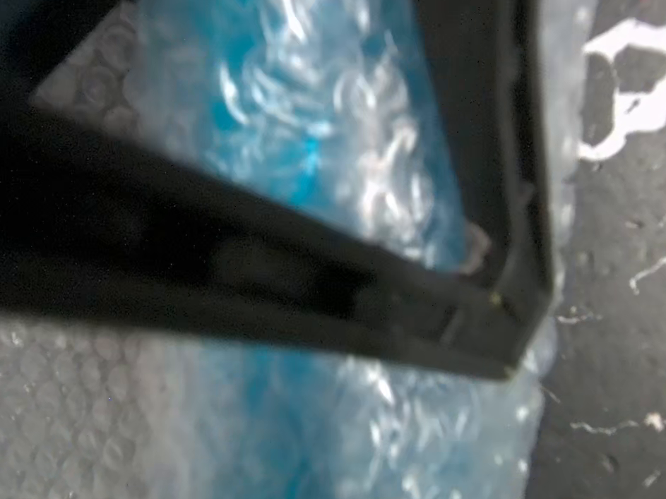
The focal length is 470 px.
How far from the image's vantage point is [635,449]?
10.2cm

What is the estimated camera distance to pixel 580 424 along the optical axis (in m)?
0.104

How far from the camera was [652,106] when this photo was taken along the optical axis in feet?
0.312

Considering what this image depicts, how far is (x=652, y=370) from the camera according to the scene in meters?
0.100

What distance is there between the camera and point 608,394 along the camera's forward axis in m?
0.102

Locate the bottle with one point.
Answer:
[293, 89]

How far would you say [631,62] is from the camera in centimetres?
9.5

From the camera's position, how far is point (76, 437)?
0.142 m

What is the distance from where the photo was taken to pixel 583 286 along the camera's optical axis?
0.102 metres

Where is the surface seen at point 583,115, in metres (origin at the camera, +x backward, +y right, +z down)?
(-0.099, 0.052, -0.026)
